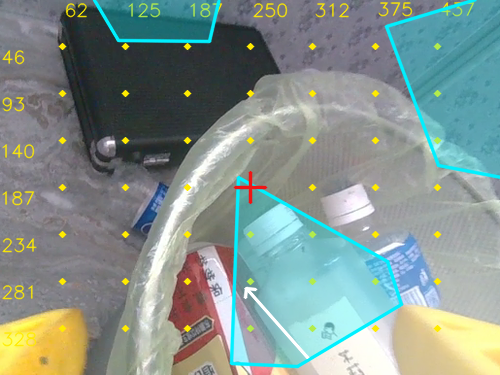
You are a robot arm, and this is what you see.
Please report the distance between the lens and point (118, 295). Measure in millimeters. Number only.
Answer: 379
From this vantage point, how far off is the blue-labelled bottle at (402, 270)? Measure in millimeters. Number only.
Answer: 231
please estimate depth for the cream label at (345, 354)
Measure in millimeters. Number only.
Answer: 180
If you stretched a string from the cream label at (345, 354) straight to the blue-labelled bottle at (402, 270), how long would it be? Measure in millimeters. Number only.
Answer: 74
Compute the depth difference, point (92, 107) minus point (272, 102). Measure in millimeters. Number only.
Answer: 215
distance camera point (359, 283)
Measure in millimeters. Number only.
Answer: 188
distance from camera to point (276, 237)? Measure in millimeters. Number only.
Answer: 203
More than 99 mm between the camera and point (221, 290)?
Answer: Yes.
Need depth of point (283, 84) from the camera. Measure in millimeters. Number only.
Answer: 187
